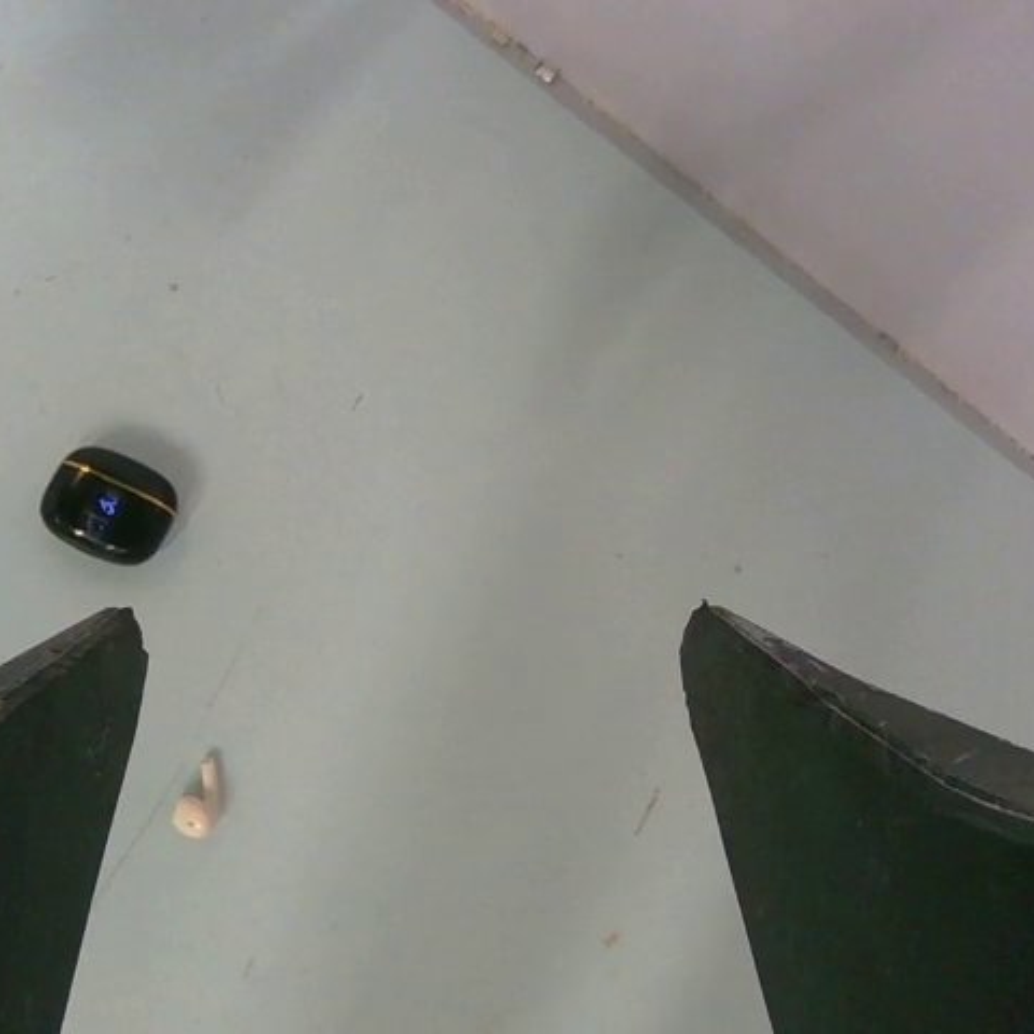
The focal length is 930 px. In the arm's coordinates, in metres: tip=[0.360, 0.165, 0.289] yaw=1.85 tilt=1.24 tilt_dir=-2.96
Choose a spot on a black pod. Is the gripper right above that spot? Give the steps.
Black pod: at (113, 500)
Spot straight below the gripper: (251, 766)
Gap right in the image ≈ -0.066 m
Gap up in the image ≈ 0.104 m
Image right, in the arm's axes = (cos(yaw), sin(yaw)) = (cos(1.85), sin(1.85)) = (-0.276, 0.961)
Image up, in the arm's axes = (-sin(yaw), cos(yaw)) = (-0.961, -0.276)
Move = gap right * image right + gap up * image up = -0.066 * (-0.276, 0.961) + 0.104 * (-0.961, -0.276) = (-0.082, -0.092) m
New position = tip + move = (0.360, 0.165) + (-0.082, -0.092) = (0.278, 0.073) m
Length of the move = sqrt((-0.082)^2 + (-0.092)^2) = 0.123 m
Lined up (within 0.02 m)? 0.123 >= 0.02, so no
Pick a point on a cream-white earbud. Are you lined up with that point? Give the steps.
Cream-white earbud: at (201, 806)
Spot straight below the gripper: (251, 766)
Gap right in the image ≈ -0.020 m
Gap up in the image ≈ -0.017 m
Image right, in the arm's axes = (cos(yaw), sin(yaw)) = (cos(1.85), sin(1.85)) = (-0.276, 0.961)
Image up, in the arm's axes = (-sin(yaw), cos(yaw)) = (-0.961, -0.276)
Move = gap right * image right + gap up * image up = -0.020 * (-0.276, 0.961) + (-0.017) * (-0.961, -0.276) = (0.022, -0.015) m
New position = tip + move = (0.360, 0.165) + (0.022, -0.015) = (0.382, 0.150) m
Length of the move = sqrt(0.022^2 + (-0.015)^2) = 0.027 m
Lined up (within 0.02 m)? 0.027 >= 0.02, so no
